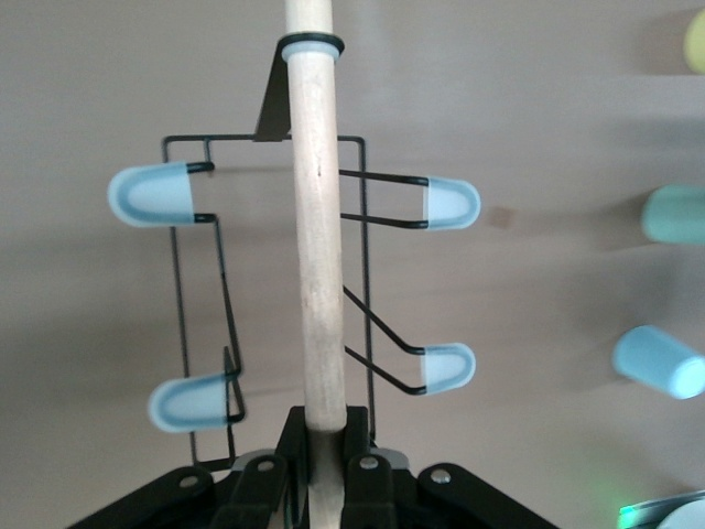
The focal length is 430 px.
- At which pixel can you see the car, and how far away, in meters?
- Not found.
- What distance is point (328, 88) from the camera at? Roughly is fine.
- 0.12m.
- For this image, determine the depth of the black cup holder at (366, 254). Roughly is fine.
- 0.47m.
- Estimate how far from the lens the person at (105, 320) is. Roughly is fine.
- Not in this picture.
